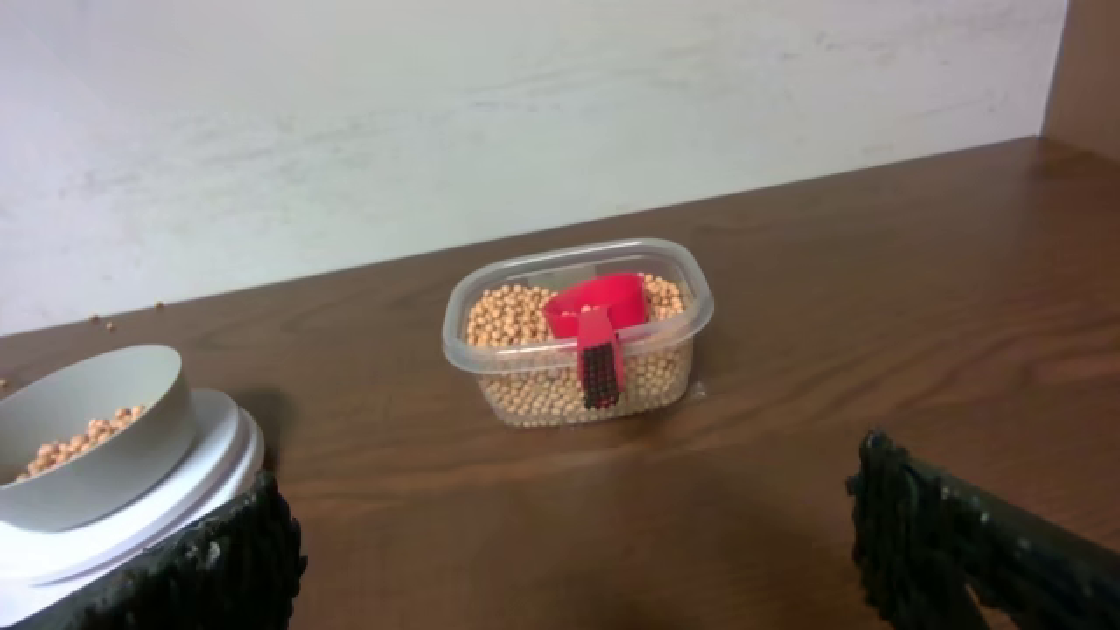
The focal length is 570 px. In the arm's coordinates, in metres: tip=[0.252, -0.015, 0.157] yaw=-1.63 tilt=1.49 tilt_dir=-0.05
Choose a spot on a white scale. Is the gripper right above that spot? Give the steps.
White scale: pixel (53, 562)
Going straight down, the gripper lands: below the picture
Error right in the picture ~ -0.283 m
Error up in the picture ~ 0.122 m
Picture right, in the arm's axes = (cos(yaw), sin(yaw)) = (cos(-1.63), sin(-1.63)) = (-0.059, -0.998)
Picture up, in the arm's axes = (-sin(yaw), cos(yaw)) = (0.998, -0.059)
Move = error right * picture right + error up * picture up = -0.283 * (-0.059, -0.998) + 0.122 * (0.998, -0.059) = (0.138, 0.275) m
Goal = tip + move = (0.252, -0.015) + (0.138, 0.275) = (0.390, 0.260) m
Length of the move = sqrt(0.138**2 + 0.275**2) = 0.308 m
Lined up (within 0.02 m)? 0.308 >= 0.02, so no
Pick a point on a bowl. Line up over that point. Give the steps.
Bowl: pixel (130, 377)
Going straight down, the gripper lands: below the picture
Error right in the picture ~ -0.294 m
Error up in the picture ~ 0.230 m
Picture right, in the arm's axes = (cos(yaw), sin(yaw)) = (cos(-1.63), sin(-1.63)) = (-0.059, -0.998)
Picture up, in the arm's axes = (-sin(yaw), cos(yaw)) = (0.998, -0.059)
Move = error right * picture right + error up * picture up = -0.294 * (-0.059, -0.998) + 0.230 * (0.998, -0.059) = (0.247, 0.280) m
Goal = tip + move = (0.252, -0.015) + (0.247, 0.280) = (0.499, 0.265) m
Length of the move = sqrt(0.247**2 + 0.280**2) = 0.373 m
Lined up to begin with (within 0.02 m)? 0.373 >= 0.02, so no
